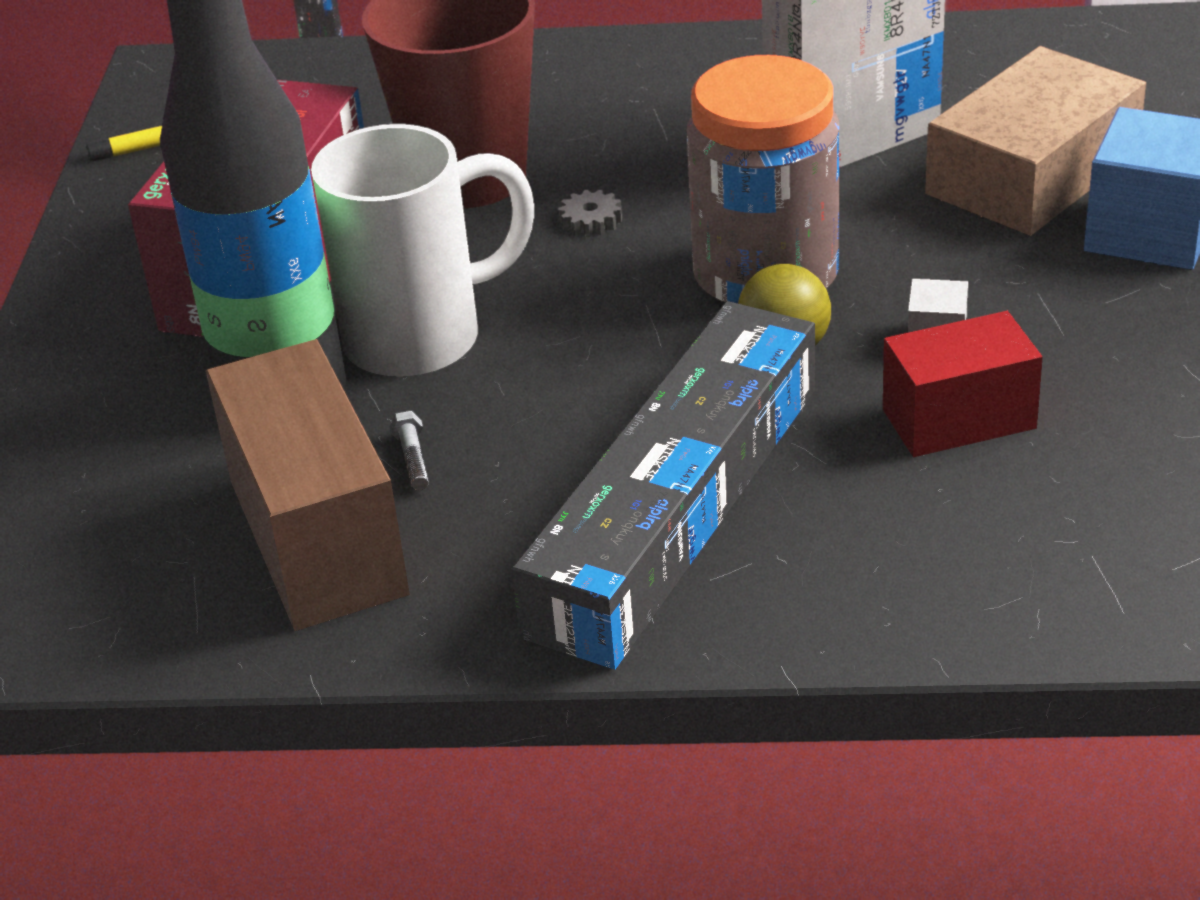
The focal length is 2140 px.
Estimate how far from the lens the cup at (458,80) is. (in metres) Answer: 1.047
Estimate how far from the lens the spot at (464,195) is. (in metres) Answer: 1.099
Estimate how far from the lens the spot at (485,850) is. (in metres) Answer: 1.876
Estimate how far from the lens the block at (961,383) is. (in metres) Answer: 0.908
Estimate how far from the lens the spot at (101,221) is. (in metres) Answer: 1.119
Estimate how far from the lens the box at (664,485) is. (in metres) Answer: 0.863
Is the separation between the spot at (504,650) and the camera under 0.4 m? Return a boolean. Answer: False
How far off is the spot at (457,322) from whoever took this picture in metres? Answer: 0.993
